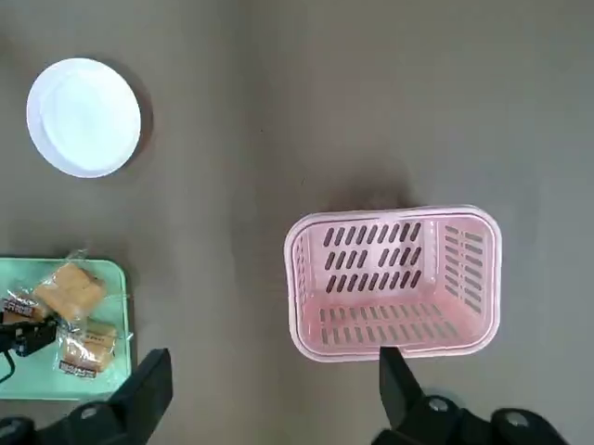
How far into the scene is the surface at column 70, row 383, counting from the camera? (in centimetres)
about 66.2 centimetres
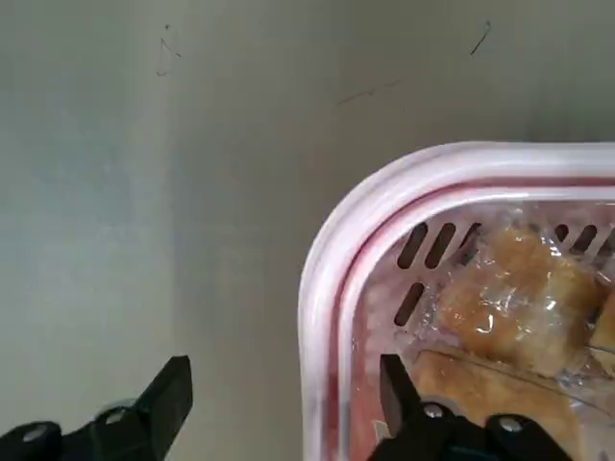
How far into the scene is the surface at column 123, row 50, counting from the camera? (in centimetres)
about 23.4 centimetres
